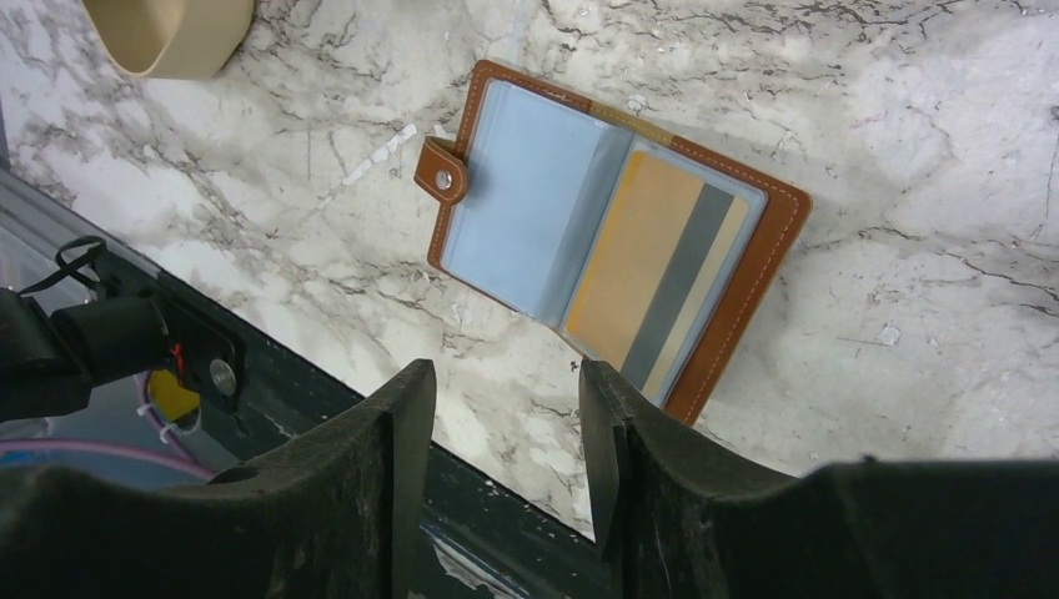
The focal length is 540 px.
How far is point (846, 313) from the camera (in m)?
0.20
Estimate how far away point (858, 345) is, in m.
0.20
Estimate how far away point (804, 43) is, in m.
0.19
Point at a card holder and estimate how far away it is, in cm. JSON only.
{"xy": [623, 233], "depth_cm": 21.8}
